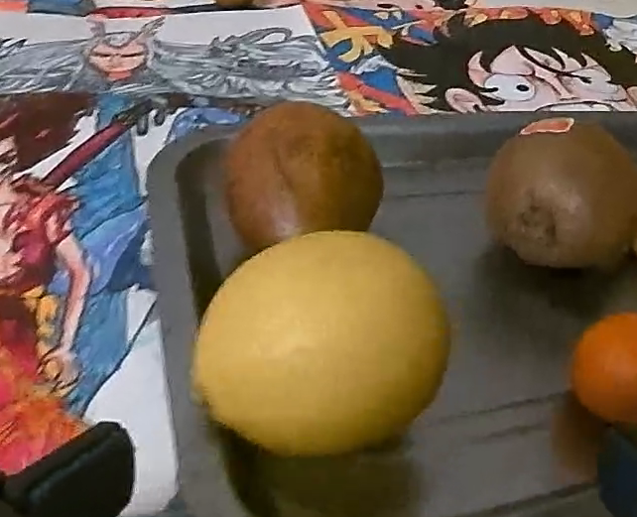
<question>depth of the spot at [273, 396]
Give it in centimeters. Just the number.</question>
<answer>16.1</answer>
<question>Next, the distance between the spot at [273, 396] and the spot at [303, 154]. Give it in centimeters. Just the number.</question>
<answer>8.6</answer>
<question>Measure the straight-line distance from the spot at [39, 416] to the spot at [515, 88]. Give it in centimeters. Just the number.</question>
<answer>29.3</answer>
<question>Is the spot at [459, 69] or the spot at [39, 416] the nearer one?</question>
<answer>spot at [39, 416]</answer>
